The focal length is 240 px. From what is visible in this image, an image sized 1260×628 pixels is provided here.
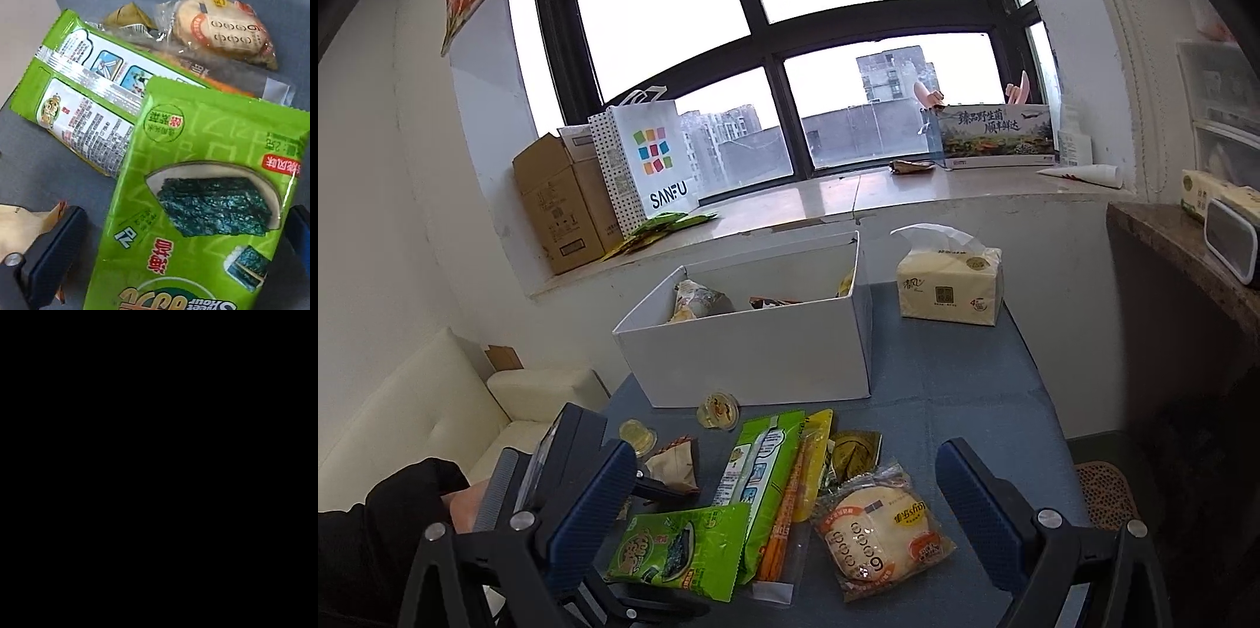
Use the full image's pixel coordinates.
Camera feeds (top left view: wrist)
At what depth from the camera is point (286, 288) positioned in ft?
0.35

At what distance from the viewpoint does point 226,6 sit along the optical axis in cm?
16.4

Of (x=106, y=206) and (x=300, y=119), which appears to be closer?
(x=300, y=119)

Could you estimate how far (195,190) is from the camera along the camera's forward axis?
9.5cm

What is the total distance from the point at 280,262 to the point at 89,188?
4.91 inches

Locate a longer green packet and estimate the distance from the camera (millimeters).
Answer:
[83,86], 131 millimeters

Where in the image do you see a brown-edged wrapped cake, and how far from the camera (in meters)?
[8, 231], 0.133 meters

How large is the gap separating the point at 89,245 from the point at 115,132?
0.07 metres

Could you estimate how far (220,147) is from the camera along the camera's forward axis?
93 mm

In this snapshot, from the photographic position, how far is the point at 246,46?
153 mm

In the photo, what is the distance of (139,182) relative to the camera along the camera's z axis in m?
0.10

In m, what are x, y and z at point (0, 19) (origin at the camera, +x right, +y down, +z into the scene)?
(-0.137, -0.109, 0.150)

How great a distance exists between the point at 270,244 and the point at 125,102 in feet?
0.31

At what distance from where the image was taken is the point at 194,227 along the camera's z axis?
94 millimetres

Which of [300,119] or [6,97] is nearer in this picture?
[300,119]

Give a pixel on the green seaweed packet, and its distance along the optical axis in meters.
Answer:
(193, 220), 0.094 meters

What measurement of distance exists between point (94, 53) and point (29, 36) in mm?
116

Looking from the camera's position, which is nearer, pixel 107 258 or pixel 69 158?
pixel 107 258

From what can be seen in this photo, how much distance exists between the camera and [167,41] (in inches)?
6.44

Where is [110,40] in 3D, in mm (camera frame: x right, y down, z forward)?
(-28, -66, 129)
